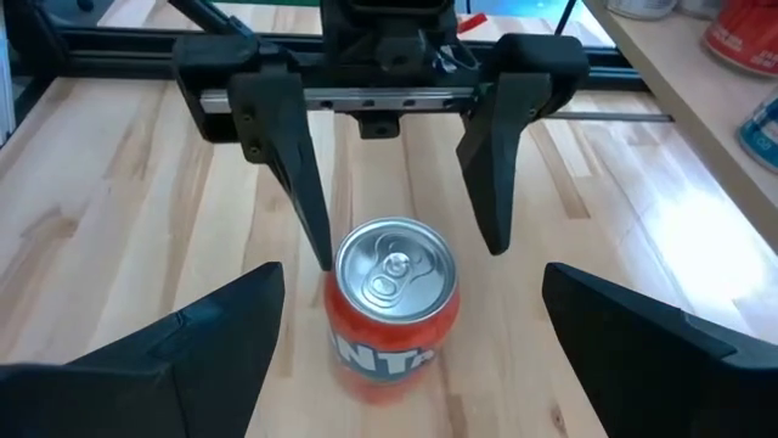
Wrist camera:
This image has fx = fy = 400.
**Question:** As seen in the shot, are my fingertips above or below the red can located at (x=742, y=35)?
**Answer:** Below.

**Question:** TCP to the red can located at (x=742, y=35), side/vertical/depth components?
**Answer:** Right 21.6 cm, up 7.4 cm, forward 17.8 cm.

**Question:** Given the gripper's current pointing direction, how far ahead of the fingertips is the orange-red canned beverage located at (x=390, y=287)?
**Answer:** Around 5.4 cm.

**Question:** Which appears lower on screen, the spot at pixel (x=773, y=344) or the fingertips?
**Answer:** The spot at pixel (x=773, y=344).

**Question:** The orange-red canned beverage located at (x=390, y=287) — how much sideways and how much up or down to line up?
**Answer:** Left 0.9 cm, down 3.5 cm.

